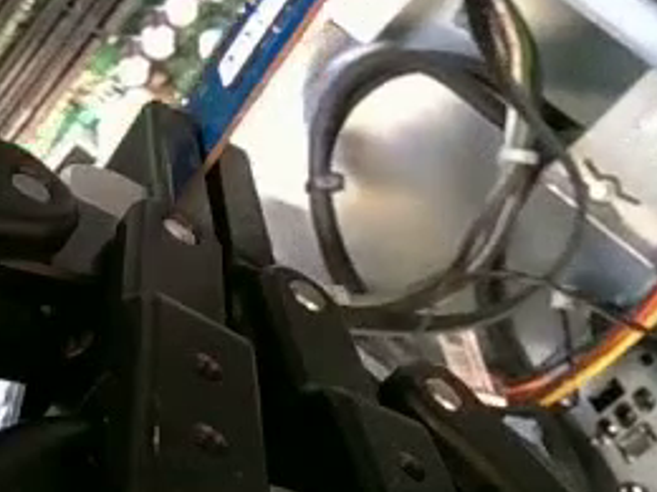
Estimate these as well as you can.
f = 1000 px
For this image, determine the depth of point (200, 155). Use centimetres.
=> 14.8 centimetres.
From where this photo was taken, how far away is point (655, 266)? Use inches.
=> 9.2 inches.
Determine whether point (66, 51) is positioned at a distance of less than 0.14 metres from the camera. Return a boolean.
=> False
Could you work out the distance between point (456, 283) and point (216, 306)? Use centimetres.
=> 11.9 centimetres.
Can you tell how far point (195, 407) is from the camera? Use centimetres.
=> 8.5 centimetres.
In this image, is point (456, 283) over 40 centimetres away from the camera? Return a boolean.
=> False
